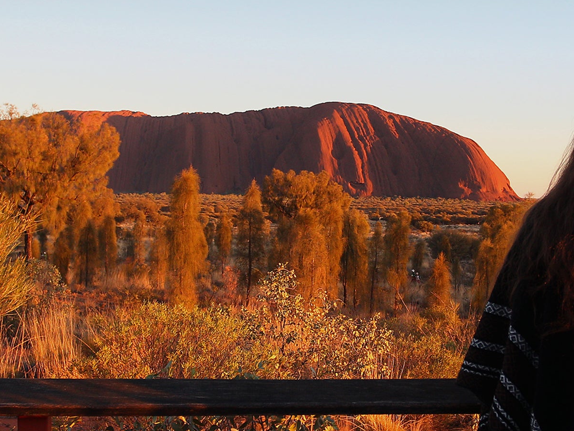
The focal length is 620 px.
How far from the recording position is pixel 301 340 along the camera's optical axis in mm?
5001

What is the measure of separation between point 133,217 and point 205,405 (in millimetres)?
35039

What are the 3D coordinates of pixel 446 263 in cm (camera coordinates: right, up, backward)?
(439, -132, -1676)

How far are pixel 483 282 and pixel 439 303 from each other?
1.36 m

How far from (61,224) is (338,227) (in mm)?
7106

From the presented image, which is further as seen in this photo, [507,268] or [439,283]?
[439,283]

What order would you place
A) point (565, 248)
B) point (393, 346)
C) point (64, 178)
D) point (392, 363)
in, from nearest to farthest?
point (565, 248), point (392, 363), point (393, 346), point (64, 178)

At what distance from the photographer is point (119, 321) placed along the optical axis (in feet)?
20.6

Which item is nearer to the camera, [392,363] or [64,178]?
[392,363]

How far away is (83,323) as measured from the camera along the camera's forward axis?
426 inches

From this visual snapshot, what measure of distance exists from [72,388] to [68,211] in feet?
52.4

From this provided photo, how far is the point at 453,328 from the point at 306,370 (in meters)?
6.06

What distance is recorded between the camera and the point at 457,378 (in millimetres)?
1473

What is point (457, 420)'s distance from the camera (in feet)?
19.6

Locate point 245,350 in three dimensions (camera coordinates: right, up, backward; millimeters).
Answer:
(-320, -1058, -4917)

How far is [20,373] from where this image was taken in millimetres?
7236

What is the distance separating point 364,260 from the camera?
16003 millimetres

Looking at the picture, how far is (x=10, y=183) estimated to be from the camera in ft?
48.8

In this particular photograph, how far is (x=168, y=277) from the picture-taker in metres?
13.8

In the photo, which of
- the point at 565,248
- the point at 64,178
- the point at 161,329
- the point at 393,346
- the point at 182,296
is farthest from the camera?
the point at 64,178

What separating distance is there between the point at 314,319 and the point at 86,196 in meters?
12.4

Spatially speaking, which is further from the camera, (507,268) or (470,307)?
(470,307)

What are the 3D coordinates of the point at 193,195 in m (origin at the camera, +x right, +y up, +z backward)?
(-1.98, 0.42, -13.39)
